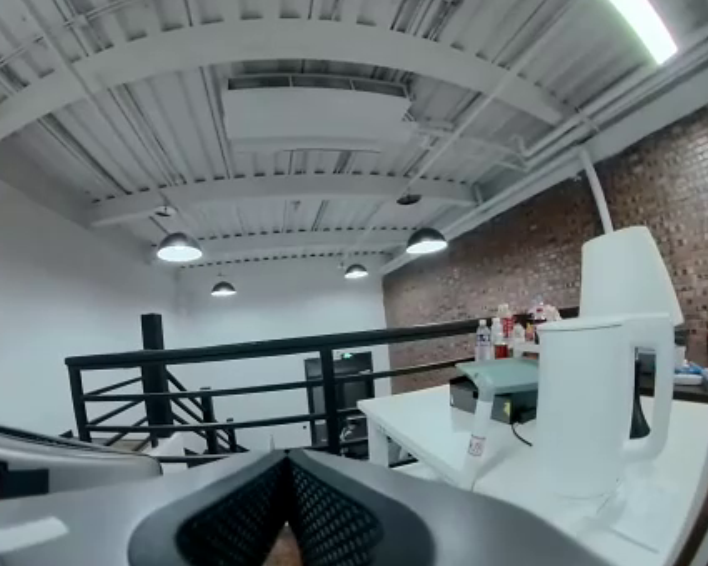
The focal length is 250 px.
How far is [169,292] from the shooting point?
176.02 inches

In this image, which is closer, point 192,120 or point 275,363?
point 192,120

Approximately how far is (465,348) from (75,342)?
5.661 meters

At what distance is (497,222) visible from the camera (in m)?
3.661

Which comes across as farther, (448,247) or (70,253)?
(448,247)

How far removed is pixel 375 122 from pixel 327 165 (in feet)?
3.790

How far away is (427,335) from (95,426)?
190.2cm

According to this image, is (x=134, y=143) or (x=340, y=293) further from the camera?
(x=340, y=293)

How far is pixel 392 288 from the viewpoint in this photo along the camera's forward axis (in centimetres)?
664.8

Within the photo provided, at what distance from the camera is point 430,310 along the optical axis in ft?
17.039

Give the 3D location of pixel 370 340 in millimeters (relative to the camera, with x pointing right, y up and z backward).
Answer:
(90, -289, -1270)

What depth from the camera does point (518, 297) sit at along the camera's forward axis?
3346mm

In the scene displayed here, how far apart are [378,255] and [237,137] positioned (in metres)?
5.398

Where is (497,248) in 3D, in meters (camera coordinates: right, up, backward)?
(2.119, 0.540, -3.688)

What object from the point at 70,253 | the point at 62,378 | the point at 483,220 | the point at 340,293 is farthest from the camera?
the point at 340,293

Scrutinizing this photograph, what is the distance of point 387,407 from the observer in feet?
2.312

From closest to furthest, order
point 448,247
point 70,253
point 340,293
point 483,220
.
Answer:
point 70,253 < point 483,220 < point 448,247 < point 340,293

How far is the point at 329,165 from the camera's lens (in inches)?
121.20

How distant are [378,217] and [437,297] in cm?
189.6

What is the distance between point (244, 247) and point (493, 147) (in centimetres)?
415.1

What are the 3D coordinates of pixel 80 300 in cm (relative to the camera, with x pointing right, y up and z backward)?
(-324.4, -6.0, -192.4)

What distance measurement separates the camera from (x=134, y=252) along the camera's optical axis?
321.2 cm

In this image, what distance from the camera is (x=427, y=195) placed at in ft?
11.847
